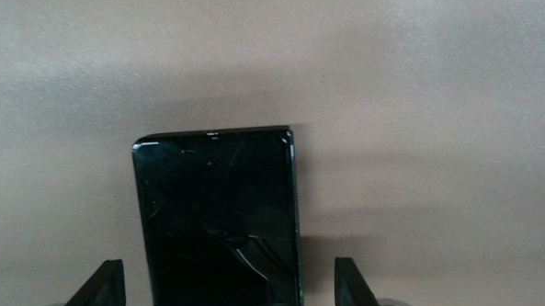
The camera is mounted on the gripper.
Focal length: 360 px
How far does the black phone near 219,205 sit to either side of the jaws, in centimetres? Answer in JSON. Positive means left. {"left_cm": 0.4}
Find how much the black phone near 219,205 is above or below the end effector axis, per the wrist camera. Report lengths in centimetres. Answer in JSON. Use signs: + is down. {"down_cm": -3.2}
